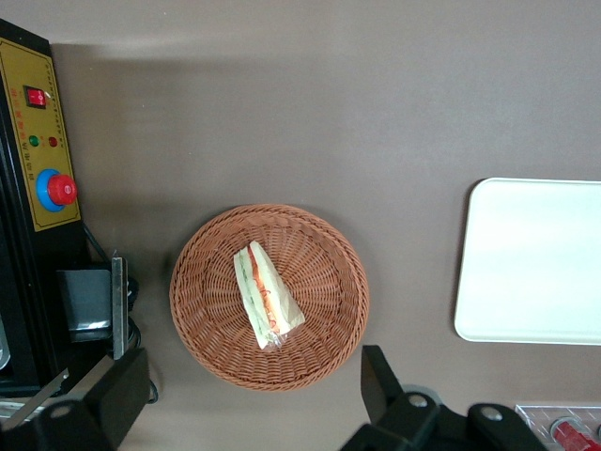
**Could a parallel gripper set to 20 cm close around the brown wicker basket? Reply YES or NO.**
NO

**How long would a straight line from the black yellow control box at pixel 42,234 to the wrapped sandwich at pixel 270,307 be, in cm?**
31.6 cm

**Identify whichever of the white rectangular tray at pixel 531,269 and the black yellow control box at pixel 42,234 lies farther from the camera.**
the white rectangular tray

